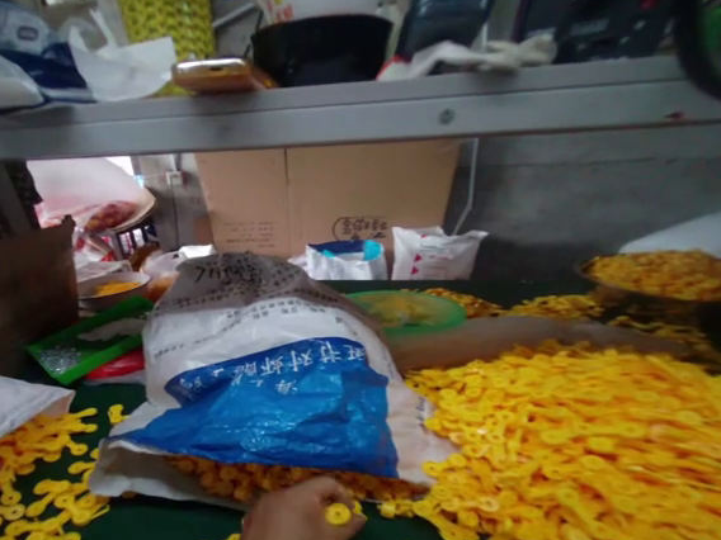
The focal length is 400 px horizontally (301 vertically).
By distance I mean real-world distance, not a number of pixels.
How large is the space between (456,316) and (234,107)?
24.73 inches

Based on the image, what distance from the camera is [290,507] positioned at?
28.7 cm

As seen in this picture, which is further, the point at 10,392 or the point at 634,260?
the point at 634,260

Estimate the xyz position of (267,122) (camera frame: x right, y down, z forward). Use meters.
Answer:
(-0.075, -0.151, 0.332)

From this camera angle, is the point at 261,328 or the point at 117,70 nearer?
the point at 117,70

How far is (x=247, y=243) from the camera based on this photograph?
245.6 centimetres

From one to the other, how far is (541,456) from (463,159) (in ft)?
6.93

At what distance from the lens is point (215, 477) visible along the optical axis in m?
0.38

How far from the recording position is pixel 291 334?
447 mm

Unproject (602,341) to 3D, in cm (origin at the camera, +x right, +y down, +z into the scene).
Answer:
(34.6, 15.2, 69.3)

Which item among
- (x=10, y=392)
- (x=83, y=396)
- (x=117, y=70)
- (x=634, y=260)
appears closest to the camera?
(x=117, y=70)

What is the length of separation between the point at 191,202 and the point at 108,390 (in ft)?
6.43

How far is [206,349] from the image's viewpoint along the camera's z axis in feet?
1.47

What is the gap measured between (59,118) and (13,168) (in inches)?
19.28

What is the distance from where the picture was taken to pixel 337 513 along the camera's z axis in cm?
30.4

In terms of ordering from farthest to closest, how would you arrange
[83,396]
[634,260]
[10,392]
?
[634,260] > [83,396] > [10,392]

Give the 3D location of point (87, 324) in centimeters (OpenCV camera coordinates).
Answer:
(-51.8, 13.2, 66.3)

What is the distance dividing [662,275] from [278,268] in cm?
76.7

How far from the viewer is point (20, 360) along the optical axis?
0.57 metres

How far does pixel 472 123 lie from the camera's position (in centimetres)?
34.4

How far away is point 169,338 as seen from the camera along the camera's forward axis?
0.49 m

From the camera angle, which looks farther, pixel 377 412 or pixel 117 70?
pixel 377 412

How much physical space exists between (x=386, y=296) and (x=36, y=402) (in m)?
0.81
